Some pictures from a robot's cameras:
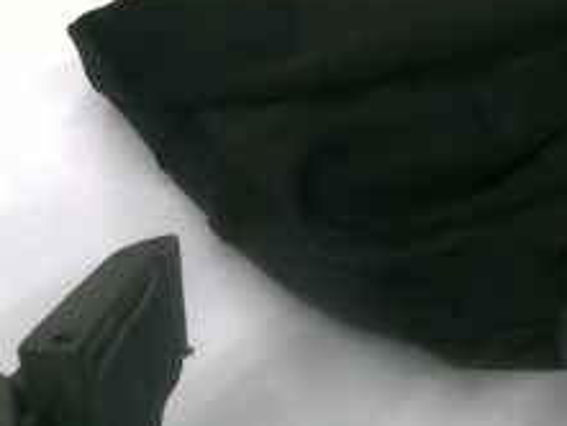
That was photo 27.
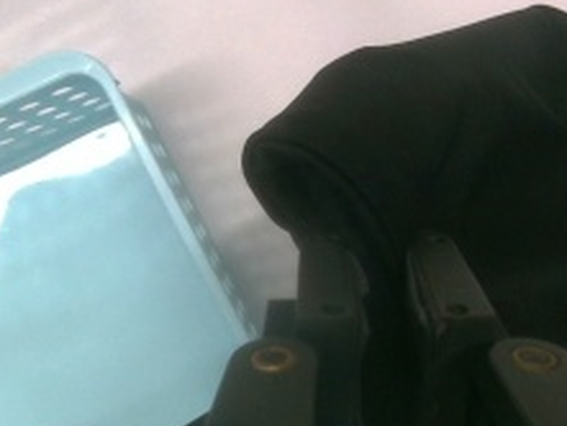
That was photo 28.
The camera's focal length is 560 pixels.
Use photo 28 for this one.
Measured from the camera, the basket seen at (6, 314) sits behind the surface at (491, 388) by 0.245 m.
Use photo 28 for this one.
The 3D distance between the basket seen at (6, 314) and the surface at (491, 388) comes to 0.305 m.
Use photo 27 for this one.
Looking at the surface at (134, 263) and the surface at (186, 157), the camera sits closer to the surface at (134, 263).
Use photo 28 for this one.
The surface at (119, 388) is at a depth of 0.318 m.
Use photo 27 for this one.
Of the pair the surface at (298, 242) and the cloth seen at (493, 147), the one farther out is the cloth seen at (493, 147).
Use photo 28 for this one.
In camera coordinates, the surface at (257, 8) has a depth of 0.299 m.
